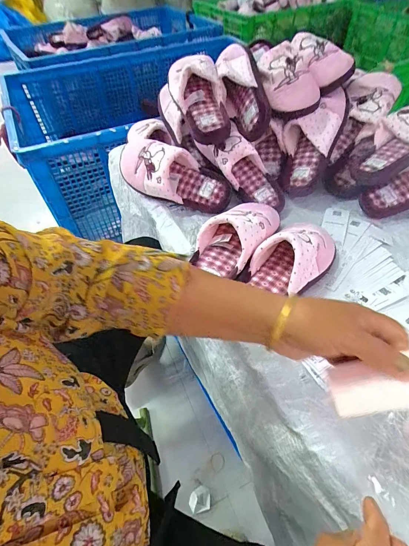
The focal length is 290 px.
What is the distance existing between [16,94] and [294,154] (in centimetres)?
107.7

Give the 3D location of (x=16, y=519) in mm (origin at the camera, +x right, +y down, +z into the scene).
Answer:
(-108, 141, 164)

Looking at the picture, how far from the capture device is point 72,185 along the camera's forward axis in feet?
2.74

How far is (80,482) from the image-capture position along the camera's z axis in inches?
8.40

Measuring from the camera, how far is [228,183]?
0.56 meters

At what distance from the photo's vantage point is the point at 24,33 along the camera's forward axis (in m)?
1.52

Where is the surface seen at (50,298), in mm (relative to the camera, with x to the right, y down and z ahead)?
(-138, 23, 256)

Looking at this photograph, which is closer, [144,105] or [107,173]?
[107,173]

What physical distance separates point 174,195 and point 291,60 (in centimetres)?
34.0

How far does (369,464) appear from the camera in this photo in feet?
0.98

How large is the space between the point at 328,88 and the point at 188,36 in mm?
1228

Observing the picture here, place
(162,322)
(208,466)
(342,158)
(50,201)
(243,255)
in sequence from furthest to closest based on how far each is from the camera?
(50,201) > (208,466) > (342,158) > (243,255) > (162,322)

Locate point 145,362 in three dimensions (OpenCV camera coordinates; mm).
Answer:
(-179, 271, 864)

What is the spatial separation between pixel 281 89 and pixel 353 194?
0.25 meters

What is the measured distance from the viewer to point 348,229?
53.3 cm

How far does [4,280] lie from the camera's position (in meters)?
0.21

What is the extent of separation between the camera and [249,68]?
557mm

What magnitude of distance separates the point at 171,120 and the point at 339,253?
0.45 meters

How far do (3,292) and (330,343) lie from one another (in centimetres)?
26.7

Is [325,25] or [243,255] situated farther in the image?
[325,25]

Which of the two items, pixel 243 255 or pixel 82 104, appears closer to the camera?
pixel 243 255

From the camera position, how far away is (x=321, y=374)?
361mm

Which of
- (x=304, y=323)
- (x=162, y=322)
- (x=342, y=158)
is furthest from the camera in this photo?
(x=342, y=158)
